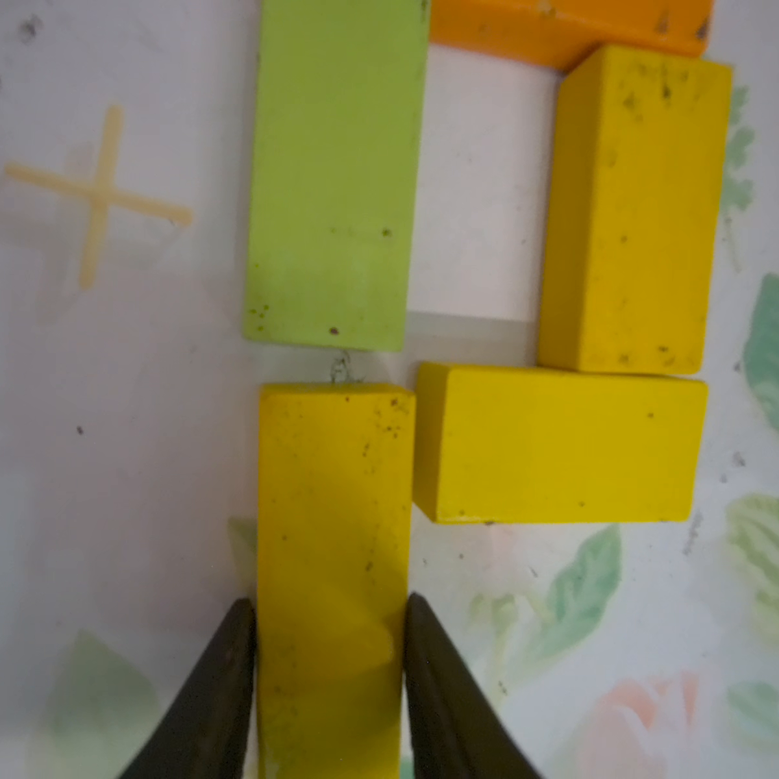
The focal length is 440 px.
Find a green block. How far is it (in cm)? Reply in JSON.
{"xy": [340, 90], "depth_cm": 7.6}
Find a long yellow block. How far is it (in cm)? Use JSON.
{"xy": [539, 445], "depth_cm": 8.9}
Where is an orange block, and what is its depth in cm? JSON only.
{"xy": [548, 34], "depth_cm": 8.5}
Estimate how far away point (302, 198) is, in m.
0.077
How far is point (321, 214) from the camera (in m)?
0.078
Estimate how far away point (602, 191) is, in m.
0.086
